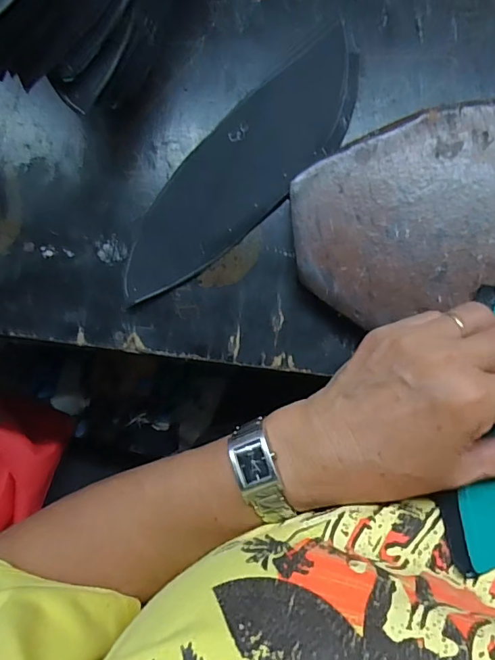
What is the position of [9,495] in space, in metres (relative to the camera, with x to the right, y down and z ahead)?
(-0.252, 0.175, 0.490)

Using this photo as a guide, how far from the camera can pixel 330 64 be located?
29.8 centimetres

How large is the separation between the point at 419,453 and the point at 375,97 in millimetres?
228

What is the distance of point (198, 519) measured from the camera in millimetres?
248

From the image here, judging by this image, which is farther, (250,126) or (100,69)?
(250,126)

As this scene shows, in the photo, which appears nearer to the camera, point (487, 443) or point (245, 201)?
point (487, 443)

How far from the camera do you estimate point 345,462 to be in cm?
22.5

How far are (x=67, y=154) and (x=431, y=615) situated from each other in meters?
0.334

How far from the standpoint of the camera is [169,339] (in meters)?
0.305

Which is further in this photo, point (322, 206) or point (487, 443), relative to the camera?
point (322, 206)

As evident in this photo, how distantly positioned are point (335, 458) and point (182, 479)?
8.5 cm

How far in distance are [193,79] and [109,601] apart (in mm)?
320

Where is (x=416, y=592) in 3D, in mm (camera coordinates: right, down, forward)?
(69, 106, 188)

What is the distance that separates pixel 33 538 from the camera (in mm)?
263

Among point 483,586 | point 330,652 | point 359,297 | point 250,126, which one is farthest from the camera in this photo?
point 250,126

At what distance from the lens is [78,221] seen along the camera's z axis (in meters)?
0.317

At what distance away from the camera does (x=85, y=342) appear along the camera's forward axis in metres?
0.310

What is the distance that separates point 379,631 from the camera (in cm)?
16.1

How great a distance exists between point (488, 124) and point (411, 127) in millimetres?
45

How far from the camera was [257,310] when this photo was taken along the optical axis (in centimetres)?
30.1

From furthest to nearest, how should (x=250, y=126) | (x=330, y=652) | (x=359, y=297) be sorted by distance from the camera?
1. (x=250, y=126)
2. (x=359, y=297)
3. (x=330, y=652)

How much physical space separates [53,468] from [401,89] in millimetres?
482

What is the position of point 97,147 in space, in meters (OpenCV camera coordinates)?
(-0.103, -0.124, 0.316)
